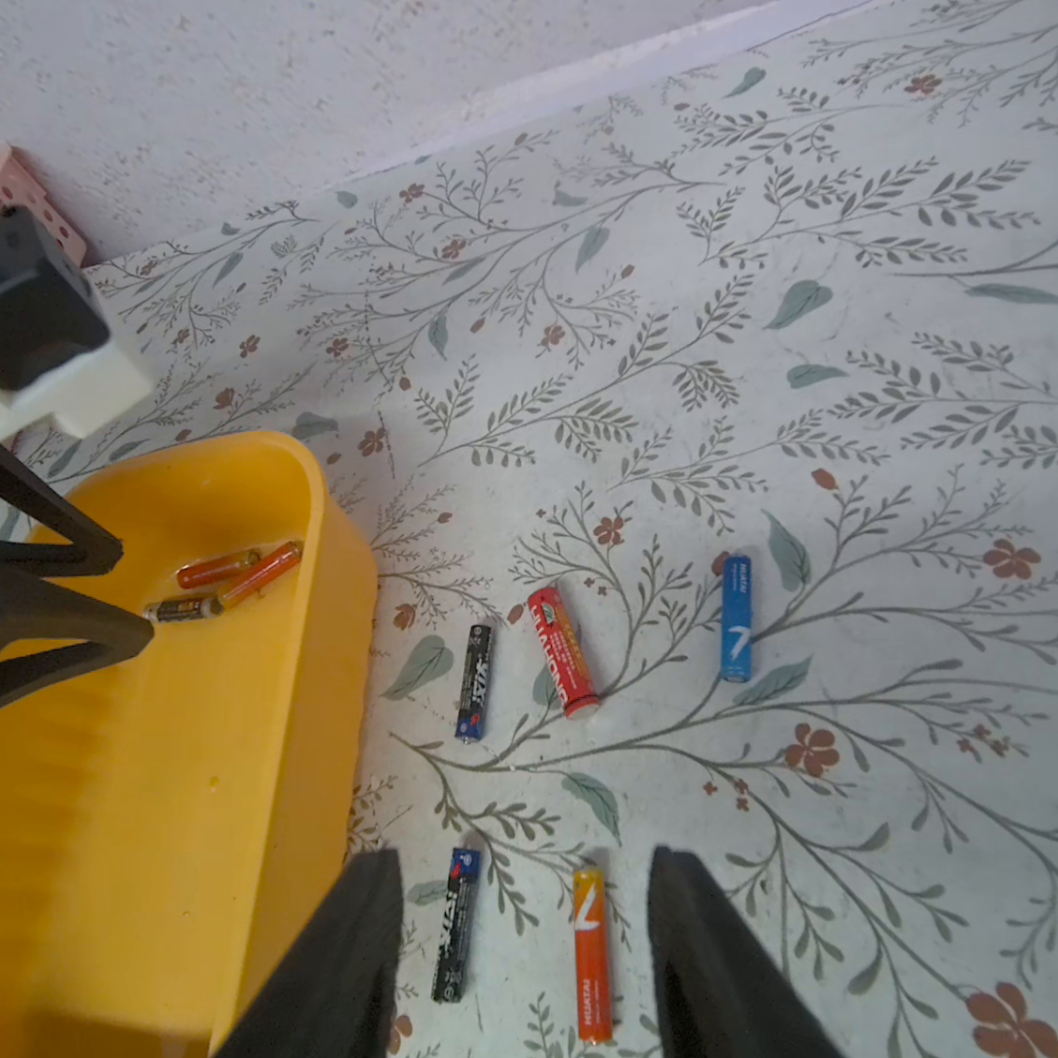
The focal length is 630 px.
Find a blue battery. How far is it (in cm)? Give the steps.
Position in the image: (738, 573)
Endpoints: (735, 681), (739, 555)
Size in pixels = √((739 - 735)² + (681 - 555)²) = 126 px
Real size ≈ 4.3 cm
Distance from the camera = focal length · real size / size in pixels = 630 · 4.3 / 126 = 21.5 cm
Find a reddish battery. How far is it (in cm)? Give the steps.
Position in the image: (551, 617)
Endpoints: (541, 590), (584, 713)
Size in pixels = √((584 - 541)² + (713 - 590)²) = 130 px
Real size ≈ 4.7 cm
Distance from the camera = focal length · real size / size in pixels = 630 · 4.7 / 130 = 22.8 cm
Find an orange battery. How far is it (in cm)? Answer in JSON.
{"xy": [588, 882], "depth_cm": 20.3}
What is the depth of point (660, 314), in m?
0.31
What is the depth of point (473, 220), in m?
0.39
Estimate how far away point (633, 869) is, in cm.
20.8
